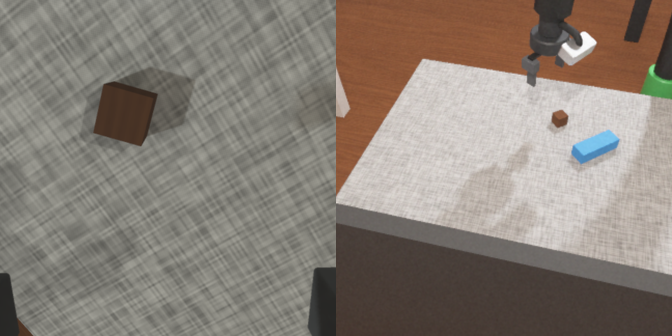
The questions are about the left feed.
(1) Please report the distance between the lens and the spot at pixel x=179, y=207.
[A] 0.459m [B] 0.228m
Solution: B
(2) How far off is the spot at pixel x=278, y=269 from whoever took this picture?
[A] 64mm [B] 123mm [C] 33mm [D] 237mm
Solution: D
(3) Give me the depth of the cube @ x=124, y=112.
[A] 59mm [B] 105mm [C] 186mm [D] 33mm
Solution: C
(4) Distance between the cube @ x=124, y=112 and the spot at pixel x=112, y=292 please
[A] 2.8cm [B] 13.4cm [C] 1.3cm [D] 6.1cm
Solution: B
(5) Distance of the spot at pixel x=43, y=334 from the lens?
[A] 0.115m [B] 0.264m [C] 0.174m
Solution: B
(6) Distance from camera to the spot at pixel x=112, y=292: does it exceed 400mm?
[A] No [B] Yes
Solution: A
